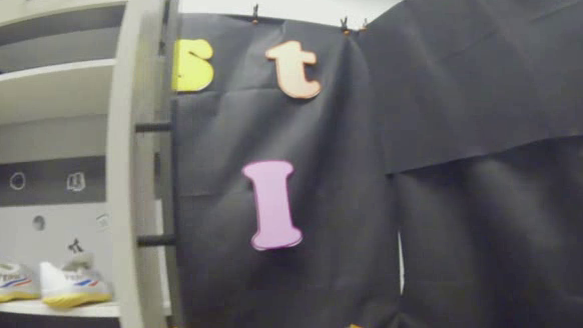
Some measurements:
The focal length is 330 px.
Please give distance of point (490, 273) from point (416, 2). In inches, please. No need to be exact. Roughly 42in in a straight line.
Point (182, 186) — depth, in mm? About 966mm.
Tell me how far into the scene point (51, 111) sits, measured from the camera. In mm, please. I'd say 602mm.
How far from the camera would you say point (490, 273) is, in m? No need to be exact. Roughly 0.75m from the viewpoint.
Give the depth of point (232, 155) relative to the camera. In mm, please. Its depth is about 1036mm.
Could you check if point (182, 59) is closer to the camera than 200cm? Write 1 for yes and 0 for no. 1
